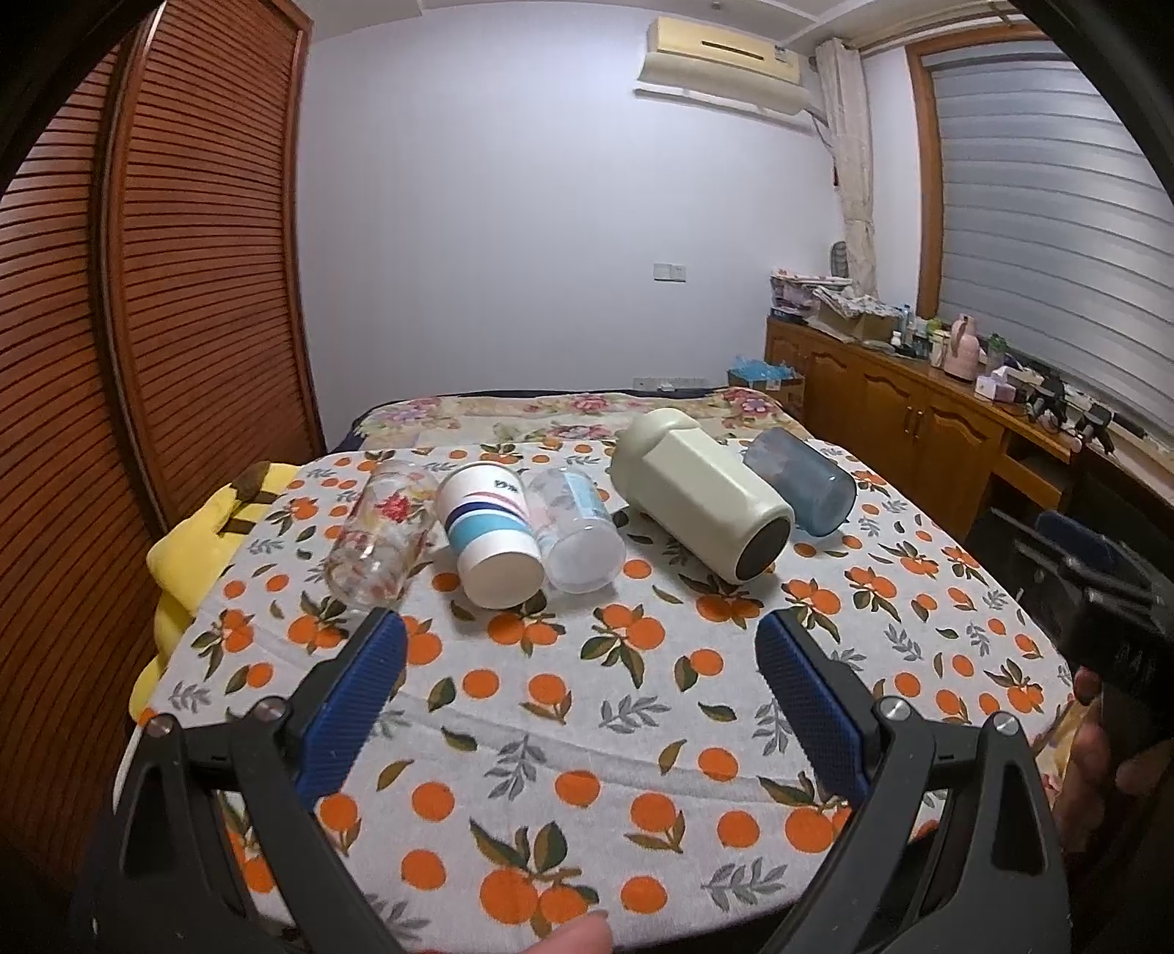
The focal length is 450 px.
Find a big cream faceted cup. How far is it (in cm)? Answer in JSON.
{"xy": [701, 496], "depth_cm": 30.0}
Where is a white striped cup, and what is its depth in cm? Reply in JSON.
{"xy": [491, 538], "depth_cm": 26.7}
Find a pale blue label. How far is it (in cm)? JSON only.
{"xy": [585, 495], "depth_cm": 30.9}
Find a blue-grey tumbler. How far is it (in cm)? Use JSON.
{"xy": [803, 481], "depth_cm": 35.4}
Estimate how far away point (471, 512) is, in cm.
28.3
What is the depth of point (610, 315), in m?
2.173
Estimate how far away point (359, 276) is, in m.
1.869
